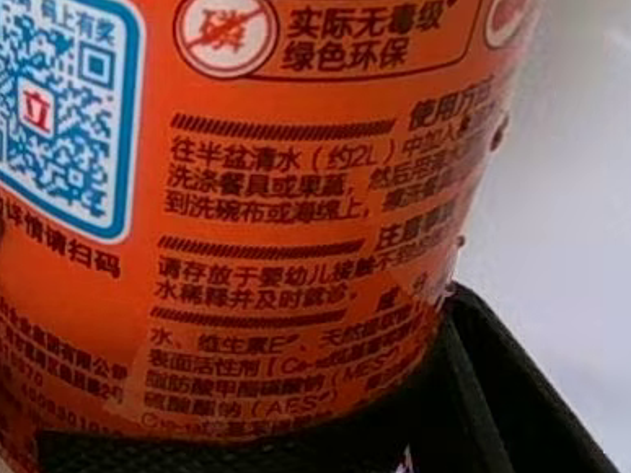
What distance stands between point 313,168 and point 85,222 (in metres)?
0.021

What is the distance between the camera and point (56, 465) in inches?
4.30

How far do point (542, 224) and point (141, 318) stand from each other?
30.1 centimetres

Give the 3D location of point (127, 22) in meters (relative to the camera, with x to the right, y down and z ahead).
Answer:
(-0.015, -0.017, 0.082)

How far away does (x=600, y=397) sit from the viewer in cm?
43.0

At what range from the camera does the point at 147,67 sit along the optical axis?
0.084m

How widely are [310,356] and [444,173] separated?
0.067 ft

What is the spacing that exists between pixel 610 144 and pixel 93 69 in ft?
1.006

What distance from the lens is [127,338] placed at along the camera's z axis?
0.098 meters

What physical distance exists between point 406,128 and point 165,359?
30 mm

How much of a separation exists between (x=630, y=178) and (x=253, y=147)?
12.21 inches

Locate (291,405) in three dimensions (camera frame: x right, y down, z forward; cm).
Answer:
(-0.3, 1.7, 10.5)

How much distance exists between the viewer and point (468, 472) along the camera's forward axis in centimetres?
10.7

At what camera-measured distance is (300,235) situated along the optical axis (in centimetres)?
9.3

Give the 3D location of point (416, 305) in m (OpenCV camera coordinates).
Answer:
(0.009, 0.007, 0.108)

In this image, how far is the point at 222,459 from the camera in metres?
0.105

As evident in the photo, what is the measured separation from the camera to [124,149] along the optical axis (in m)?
0.088

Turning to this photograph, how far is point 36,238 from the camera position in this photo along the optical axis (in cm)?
9.6
